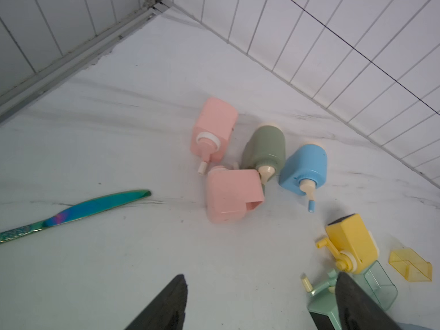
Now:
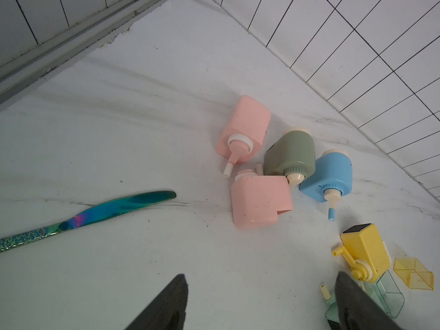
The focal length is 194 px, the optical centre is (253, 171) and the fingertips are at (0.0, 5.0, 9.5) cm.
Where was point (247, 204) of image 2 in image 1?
[215, 197]
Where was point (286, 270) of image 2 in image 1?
[263, 263]
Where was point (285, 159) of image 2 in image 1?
[255, 153]
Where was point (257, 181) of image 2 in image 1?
[225, 175]
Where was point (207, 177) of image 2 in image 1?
[183, 176]
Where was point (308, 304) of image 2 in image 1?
[289, 297]
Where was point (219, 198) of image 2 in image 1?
[195, 195]
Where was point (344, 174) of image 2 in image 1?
[318, 164]
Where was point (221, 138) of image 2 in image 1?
[192, 139]
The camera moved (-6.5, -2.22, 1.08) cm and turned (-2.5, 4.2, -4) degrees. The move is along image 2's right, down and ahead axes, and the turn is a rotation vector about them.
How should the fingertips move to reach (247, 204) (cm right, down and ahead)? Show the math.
Match in image 1: (215, 197)
Lens distortion: small
Corrected for the turn = (215, 197) rotated by (2.5, -4.2, 4) degrees = (199, 186)
Shift in x = 199 - 247 = -48 px
Pixels from centre = 199 - 253 = -54 px
Depth = (focal length * move right - pixels from centre * move ahead) / shift = (194 * (-6.5) - (-54) * 1.08) / (-48) = (-1261 - (-58.32)) / (-48) = -1202.68 / (-48) = 25.1 cm
Right of the camera: about -0.7 cm
Down from the camera: about 4.0 cm
Offset = (right, down, depth) - fingertips = (-0.7, 4.0, 25.1) - (0.0, 5.0, 9.5) = (-0.7, -1.0, 15.6) cm
Between the fingers? no
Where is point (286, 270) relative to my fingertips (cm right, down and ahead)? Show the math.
Match in image 1: (263, 263)
Lens distortion: small
Corrected for the turn = (263, 263) rotated by (2.5, -4.2, 4) degrees = (243, 253)
Shift in x = 243 - 286 = -43 px
Pixels from centre = 243 - 253 = -10 px
Depth = (focal length * move right - pixels from centre * move ahead) / shift = (194 * (-6.5) - (-10) * 1.08) / (-43) = (-1261 - (-10.8)) / (-43) = -1250.2 / (-43) = 29.1 cm
Right of the camera: about 4.9 cm
Down from the camera: about 14.0 cm
Offset = (right, down, depth) - fingertips = (4.9, 14.0, 29.1) - (0.0, 5.0, 9.5) = (4.9, 9.0, 19.6) cm
Between the fingers? no
